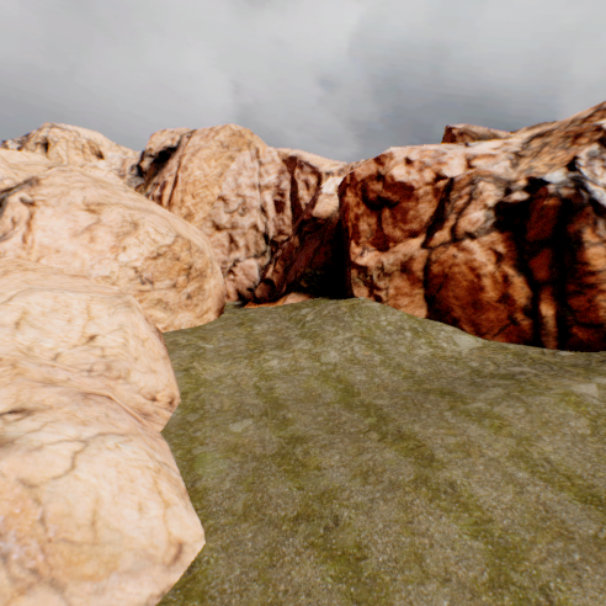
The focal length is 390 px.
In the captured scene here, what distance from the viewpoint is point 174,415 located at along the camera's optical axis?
15089 mm

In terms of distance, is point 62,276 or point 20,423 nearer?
point 20,423

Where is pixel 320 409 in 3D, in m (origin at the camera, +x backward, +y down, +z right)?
(-14.95, 4.14, 0.72)

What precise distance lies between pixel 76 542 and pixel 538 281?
71.8 ft

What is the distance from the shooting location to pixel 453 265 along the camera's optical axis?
75.3 feet

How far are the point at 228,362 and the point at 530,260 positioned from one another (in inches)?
663

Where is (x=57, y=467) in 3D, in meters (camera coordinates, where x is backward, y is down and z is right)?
(-8.31, 3.43, -5.07)

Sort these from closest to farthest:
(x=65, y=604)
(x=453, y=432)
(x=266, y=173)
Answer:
1. (x=65, y=604)
2. (x=453, y=432)
3. (x=266, y=173)

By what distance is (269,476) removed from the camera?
1079 centimetres

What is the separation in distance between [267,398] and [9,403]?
8.77 meters

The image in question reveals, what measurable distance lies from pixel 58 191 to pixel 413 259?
76.6 feet

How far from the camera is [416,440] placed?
11626 mm

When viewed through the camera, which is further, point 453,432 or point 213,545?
point 453,432

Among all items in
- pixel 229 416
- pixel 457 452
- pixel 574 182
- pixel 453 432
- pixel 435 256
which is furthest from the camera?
pixel 435 256

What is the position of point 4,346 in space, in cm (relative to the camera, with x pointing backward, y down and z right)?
(-1290, 141, -927)

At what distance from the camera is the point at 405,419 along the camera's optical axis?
13.1 m

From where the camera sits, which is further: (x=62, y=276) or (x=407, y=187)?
(x=407, y=187)

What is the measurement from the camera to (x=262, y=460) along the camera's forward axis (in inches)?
459

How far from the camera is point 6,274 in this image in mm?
18681

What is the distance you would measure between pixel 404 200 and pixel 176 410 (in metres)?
20.1

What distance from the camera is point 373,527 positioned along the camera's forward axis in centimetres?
840

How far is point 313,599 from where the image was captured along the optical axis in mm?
6820

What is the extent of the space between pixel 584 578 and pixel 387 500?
4.08 m
